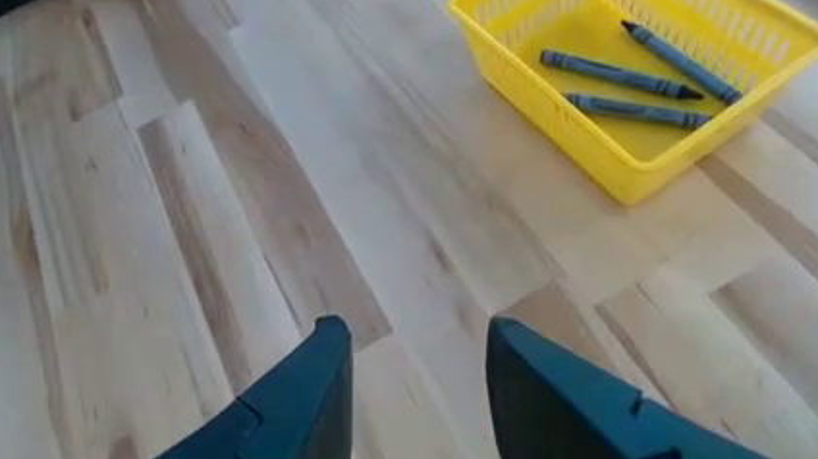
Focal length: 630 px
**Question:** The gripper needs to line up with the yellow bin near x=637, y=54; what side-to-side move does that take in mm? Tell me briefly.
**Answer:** About 145 mm to the right.

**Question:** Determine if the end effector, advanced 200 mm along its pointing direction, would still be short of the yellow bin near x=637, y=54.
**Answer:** yep

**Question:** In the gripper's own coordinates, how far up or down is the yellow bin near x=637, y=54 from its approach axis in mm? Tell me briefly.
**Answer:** Should be 28 mm up.

